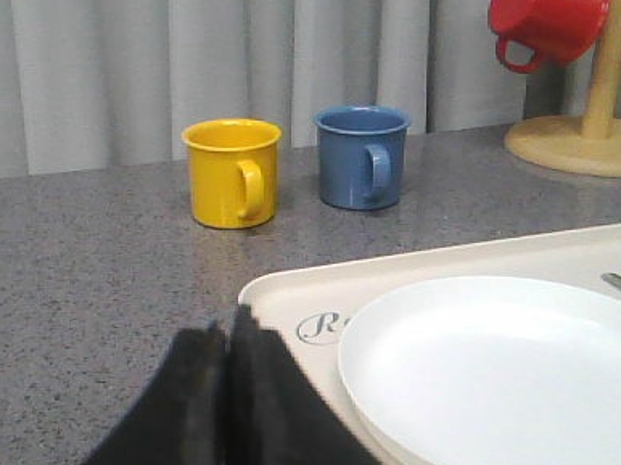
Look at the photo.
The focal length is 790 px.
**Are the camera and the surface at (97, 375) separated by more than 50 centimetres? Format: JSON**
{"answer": false}

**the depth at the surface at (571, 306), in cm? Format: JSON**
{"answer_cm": 47.7}

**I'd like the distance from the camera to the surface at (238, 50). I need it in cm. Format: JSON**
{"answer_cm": 75.3}

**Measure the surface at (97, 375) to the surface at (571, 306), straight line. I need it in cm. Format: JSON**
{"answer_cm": 27.4}

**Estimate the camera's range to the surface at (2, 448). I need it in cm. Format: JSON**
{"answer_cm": 37.2}

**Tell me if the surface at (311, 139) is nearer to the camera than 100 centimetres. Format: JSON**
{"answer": true}

